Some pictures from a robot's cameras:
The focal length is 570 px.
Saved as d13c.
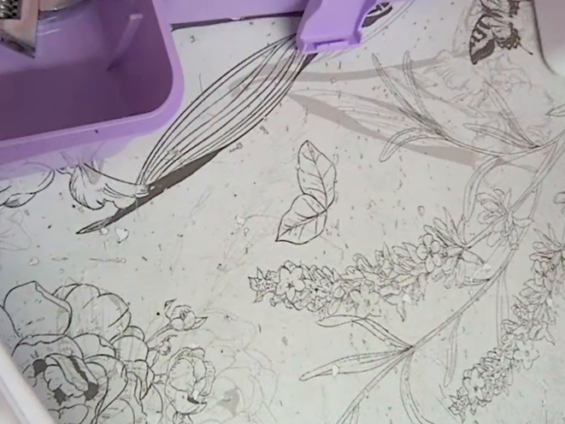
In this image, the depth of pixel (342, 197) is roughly 14.8 inches.
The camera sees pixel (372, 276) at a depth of 14.8 inches.
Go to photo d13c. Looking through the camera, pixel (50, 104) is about 11.7 inches away.
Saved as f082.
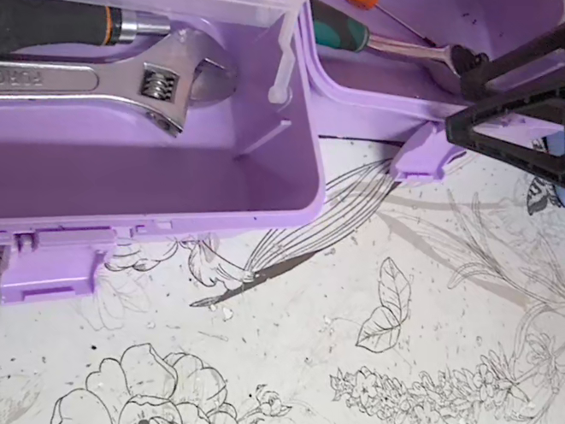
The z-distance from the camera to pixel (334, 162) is 15.9 inches.
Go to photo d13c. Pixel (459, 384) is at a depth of 15.4 inches.
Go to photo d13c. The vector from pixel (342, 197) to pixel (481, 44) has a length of 7.1 inches.
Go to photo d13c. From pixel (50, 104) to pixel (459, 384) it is 11.8 inches.
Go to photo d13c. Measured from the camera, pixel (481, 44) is 18.1 inches away.
